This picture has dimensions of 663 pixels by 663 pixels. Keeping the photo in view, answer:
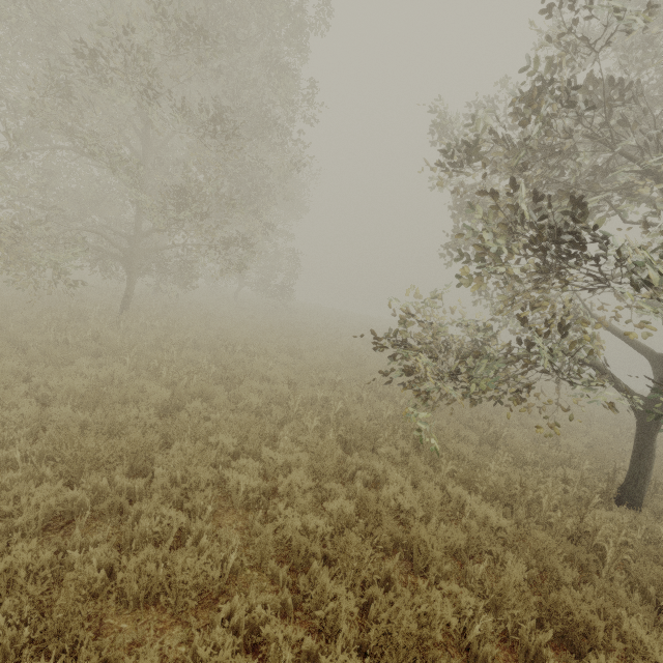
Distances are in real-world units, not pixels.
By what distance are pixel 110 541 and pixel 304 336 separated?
15.3 metres

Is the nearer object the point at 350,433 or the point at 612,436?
the point at 350,433

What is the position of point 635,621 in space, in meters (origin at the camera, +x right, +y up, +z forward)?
(3.63, -3.45, 3.96)

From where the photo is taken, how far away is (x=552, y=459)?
29.1ft

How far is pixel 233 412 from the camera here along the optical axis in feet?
25.1

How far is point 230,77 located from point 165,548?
14606 mm

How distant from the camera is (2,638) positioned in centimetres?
271

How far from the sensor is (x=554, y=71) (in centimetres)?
563

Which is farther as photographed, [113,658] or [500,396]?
[500,396]

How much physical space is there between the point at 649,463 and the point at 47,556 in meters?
10.8

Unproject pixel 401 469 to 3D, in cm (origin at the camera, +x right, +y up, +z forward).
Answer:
(140, -277, 664)

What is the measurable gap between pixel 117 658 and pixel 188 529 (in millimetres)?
1524

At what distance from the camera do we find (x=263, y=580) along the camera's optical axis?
404cm

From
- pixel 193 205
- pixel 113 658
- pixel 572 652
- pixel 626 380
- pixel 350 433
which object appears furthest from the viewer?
pixel 626 380

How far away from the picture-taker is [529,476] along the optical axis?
736cm

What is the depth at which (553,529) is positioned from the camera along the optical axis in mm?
5816

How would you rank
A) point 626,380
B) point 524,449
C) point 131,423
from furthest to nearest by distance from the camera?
point 626,380 → point 524,449 → point 131,423

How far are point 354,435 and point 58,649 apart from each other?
5602mm

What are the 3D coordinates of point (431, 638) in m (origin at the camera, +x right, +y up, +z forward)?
(1.06, -3.24, 3.50)

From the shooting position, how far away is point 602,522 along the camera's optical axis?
18.5 ft

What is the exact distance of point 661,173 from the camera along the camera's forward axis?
5.70 meters

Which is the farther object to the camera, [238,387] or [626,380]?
[626,380]

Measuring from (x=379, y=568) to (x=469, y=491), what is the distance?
10.5 ft
